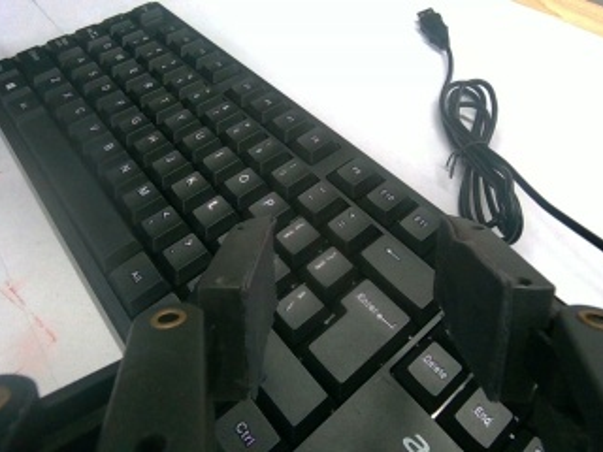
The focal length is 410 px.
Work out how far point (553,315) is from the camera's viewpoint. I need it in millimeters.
Roughly 68 millimeters from the viewpoint.
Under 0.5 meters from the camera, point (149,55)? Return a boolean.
True
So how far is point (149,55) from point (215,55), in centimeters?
Close to 4.0 centimeters.
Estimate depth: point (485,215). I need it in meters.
It's about 0.189 meters away.
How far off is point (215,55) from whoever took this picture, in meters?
It's 0.246 meters away.
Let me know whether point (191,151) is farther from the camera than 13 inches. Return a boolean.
False
